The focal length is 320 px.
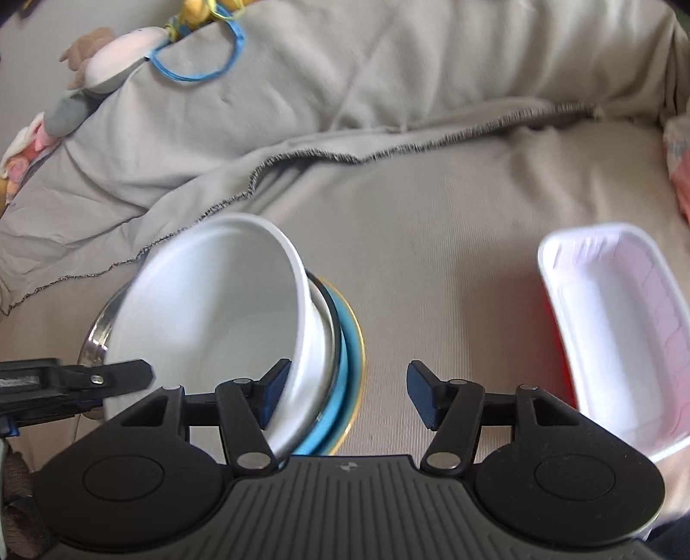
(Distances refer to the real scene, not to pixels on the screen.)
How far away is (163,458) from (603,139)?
0.538m

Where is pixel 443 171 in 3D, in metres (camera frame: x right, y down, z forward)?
(0.107, -0.141, 0.337)

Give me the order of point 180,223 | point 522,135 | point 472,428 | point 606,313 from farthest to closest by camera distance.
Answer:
point 180,223 > point 522,135 > point 606,313 > point 472,428

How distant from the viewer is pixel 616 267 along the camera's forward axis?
0.654 feet

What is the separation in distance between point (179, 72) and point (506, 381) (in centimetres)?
59.2

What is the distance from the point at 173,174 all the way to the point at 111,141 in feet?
0.520

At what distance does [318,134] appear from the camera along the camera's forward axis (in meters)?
0.461

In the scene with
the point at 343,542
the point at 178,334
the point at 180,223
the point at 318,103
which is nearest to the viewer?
the point at 343,542

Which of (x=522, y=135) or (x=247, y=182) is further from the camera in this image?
(x=247, y=182)

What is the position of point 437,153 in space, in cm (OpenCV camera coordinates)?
(11.1, -17.7, 36.4)

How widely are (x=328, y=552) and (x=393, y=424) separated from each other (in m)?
0.169

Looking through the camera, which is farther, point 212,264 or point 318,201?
point 318,201

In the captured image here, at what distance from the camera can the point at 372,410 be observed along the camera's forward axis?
0.206m

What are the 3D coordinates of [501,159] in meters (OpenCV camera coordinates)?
(0.177, -0.157, 0.320)

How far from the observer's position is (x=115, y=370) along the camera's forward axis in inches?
5.16

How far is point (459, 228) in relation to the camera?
0.277 metres

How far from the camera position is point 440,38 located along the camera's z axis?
13.16 inches

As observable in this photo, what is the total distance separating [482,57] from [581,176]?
0.786 ft

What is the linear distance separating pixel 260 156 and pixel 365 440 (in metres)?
0.452

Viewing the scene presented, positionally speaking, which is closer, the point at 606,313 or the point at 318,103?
the point at 606,313

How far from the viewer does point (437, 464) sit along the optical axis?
0.056 meters

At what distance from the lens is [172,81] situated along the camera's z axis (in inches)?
15.11

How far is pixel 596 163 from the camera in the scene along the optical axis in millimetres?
278
